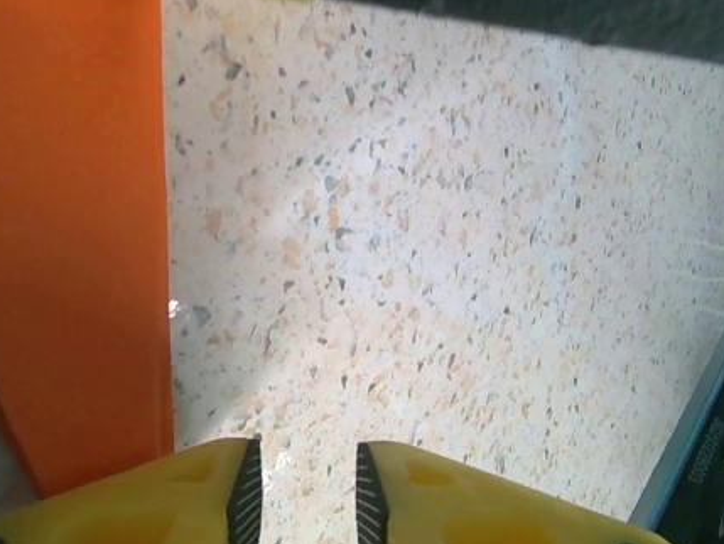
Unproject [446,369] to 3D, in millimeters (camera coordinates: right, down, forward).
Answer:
(19, 22, 154)

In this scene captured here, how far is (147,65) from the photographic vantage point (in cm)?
8.1

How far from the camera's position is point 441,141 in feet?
0.45

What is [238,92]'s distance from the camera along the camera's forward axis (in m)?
0.10

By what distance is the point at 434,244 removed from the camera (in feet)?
0.47

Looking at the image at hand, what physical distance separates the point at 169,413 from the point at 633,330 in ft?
0.68

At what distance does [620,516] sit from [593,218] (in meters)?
0.14

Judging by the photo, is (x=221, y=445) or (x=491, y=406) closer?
(x=221, y=445)

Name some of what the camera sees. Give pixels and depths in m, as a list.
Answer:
- bench (470, 249): 0.154 m

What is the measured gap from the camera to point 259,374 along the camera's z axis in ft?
0.35

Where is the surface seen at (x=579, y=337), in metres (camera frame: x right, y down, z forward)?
(0.067, 0.020, 0.214)

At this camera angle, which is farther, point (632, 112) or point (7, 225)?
point (632, 112)

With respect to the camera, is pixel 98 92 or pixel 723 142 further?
pixel 723 142

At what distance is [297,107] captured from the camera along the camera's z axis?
105mm

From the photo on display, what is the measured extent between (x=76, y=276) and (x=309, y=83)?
4.9 centimetres

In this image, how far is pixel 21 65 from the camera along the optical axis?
69 millimetres

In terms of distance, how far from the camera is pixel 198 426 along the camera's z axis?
100 mm

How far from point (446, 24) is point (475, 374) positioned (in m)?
0.08
